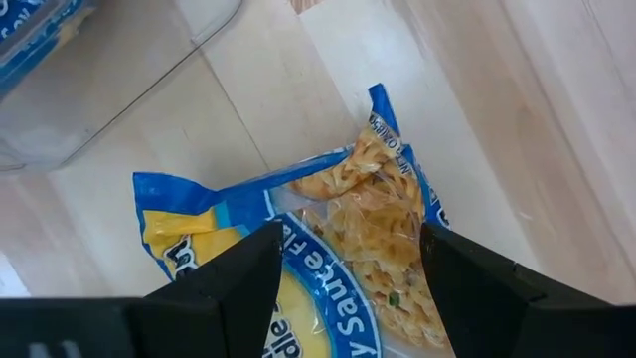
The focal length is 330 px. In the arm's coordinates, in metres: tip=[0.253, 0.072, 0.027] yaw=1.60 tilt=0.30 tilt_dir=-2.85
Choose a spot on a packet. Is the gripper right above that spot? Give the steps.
Packet: pixel (352, 200)
Where the gripper would land: (354, 233)
Error right in the picture ≈ -0.001 m
Error up in the picture ≈ 0.012 m
Picture right, in the arm's axes = (cos(yaw), sin(yaw)) = (cos(1.60), sin(1.60)) = (-0.029, 1.000)
Picture up, in the arm's axes = (-sin(yaw), cos(yaw)) = (-1.000, -0.029)
Move = error right × picture right + error up × picture up = -0.001 × (-0.029, 1.000) + 0.012 × (-1.000, -0.029) = (-0.012, -0.001) m
Goal = tip + move = (0.253, 0.072) + (-0.012, -0.001) = (0.241, 0.071) m
Length of the move = √((-0.012)² + (-0.001)²) = 0.012 m
Lined up (within 0.02 m)? 0.012 < 0.02, so yes
